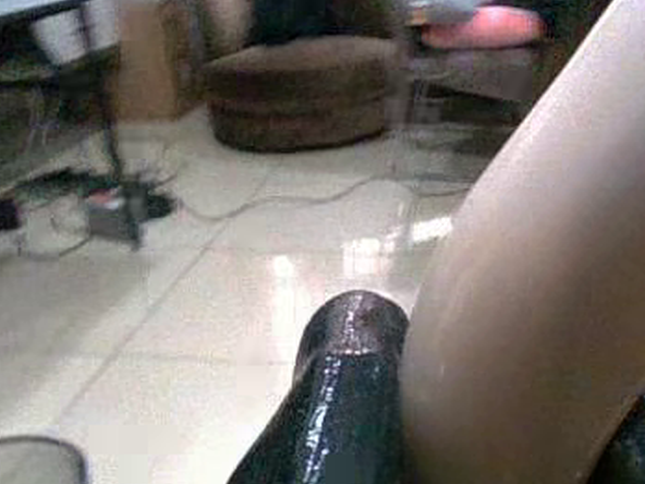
* **closer to viewer point column 440, row 357 vs point column 71, row 475:** Point column 440, row 357.
* **depth of point column 496, row 169:** 0.066 m.
* **point column 492, row 423 camera distance:** 0.062 m.
* **Euclidean distance point column 474, row 398 to point column 492, row 423:** 0.003 m.
* **sensor-to-point column 511, row 165 distance:** 0.063 m.
* **point column 618, row 392 camera range:** 0.059 m.
